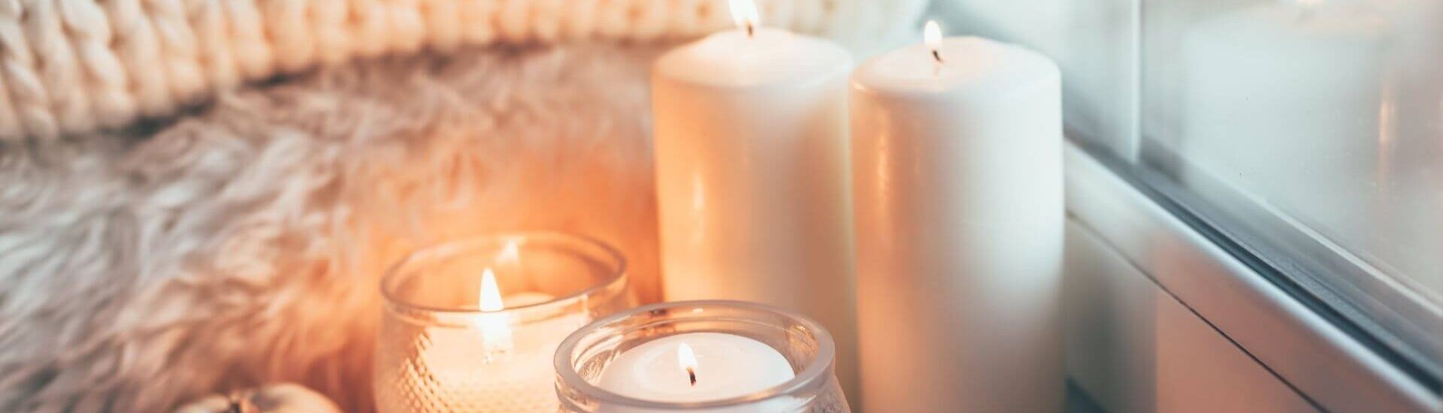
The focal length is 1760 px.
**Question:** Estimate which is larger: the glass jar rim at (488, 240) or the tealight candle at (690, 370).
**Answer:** glass jar rim

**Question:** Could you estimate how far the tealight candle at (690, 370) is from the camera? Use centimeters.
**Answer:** 42.3

